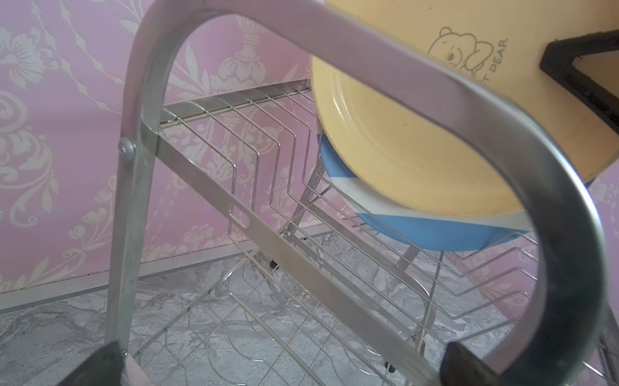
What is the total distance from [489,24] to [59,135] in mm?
381

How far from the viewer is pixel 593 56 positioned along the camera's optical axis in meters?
0.20

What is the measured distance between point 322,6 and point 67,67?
1.001ft

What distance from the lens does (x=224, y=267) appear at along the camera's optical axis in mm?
534

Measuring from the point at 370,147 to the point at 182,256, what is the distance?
38.4cm

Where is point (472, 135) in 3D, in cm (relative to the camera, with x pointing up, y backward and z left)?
(1.2, -7.8, -3.7)

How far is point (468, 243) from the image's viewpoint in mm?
234

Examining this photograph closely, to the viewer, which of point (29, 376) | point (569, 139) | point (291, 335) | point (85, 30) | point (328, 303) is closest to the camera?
point (328, 303)

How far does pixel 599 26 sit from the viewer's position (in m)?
0.19

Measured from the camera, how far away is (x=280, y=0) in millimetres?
87

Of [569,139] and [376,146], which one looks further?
[376,146]

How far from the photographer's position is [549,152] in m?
0.07

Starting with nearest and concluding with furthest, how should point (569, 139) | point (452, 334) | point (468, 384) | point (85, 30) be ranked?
point (468, 384) → point (569, 139) → point (85, 30) → point (452, 334)

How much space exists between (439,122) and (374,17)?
17.8cm

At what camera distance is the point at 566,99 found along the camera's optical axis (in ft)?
0.68

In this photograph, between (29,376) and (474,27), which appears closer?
(474,27)

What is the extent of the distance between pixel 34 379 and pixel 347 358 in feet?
1.27

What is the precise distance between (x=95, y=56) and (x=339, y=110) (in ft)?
0.77

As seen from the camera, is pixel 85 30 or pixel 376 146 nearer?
pixel 376 146

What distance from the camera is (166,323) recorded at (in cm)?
42.9

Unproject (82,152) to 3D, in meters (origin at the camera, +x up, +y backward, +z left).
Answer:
(0.041, -0.335, 0.247)

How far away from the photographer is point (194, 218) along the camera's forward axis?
0.50 m

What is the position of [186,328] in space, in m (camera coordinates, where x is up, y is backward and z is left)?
(-0.168, -0.434, 0.166)
